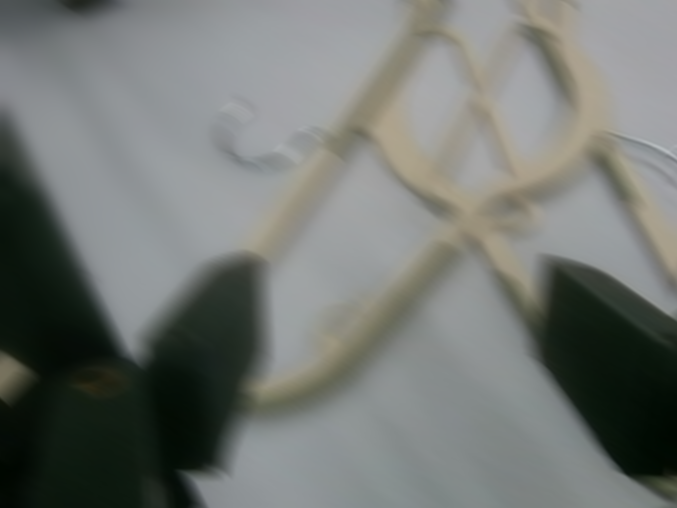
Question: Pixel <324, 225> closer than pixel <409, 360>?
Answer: No.

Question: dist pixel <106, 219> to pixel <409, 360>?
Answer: 167 mm.

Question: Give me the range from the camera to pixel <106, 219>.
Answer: 239 mm.

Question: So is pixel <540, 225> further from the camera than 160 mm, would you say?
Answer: Yes.

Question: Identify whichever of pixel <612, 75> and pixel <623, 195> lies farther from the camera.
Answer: Pixel <612, 75>.

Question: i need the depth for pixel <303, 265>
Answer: 218 mm.

